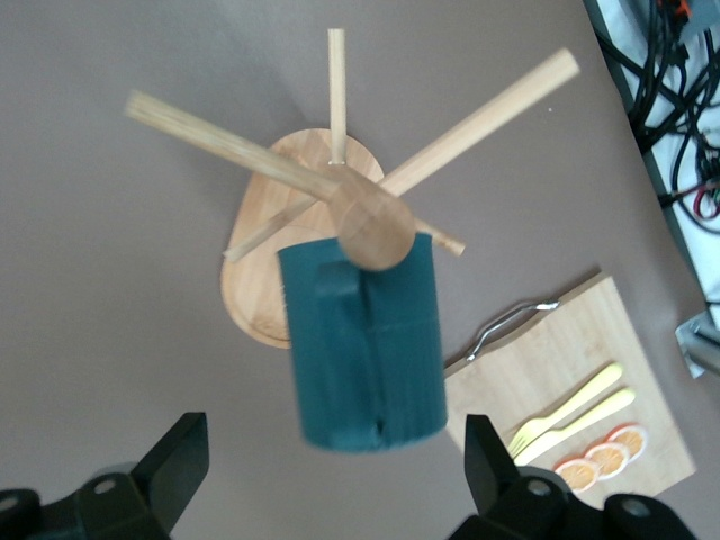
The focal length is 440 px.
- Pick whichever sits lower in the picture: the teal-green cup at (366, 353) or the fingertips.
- The fingertips.
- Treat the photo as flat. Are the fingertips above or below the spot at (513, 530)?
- Above.
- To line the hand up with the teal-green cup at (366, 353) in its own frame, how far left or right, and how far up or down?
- 0.4 inches right and 1.2 inches up.
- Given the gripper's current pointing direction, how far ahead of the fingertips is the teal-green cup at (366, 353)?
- 0.4 inches.
